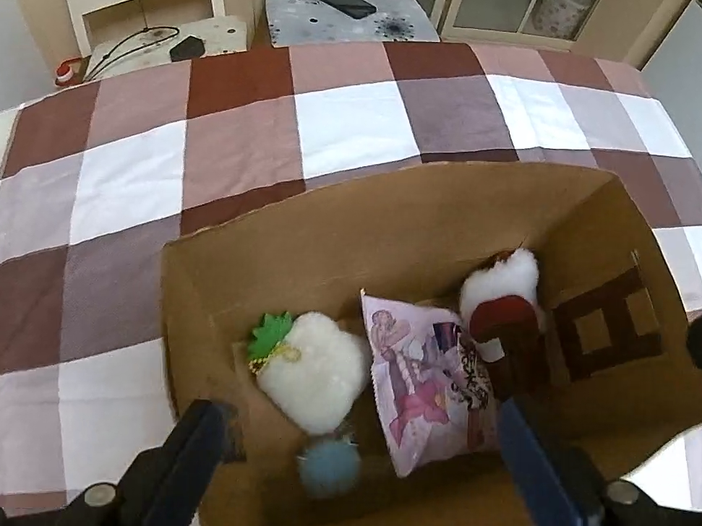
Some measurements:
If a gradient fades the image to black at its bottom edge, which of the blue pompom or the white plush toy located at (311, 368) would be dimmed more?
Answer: The blue pompom
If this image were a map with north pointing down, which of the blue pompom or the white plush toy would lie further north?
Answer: The blue pompom
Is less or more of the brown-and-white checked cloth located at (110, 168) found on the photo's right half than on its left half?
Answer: Less
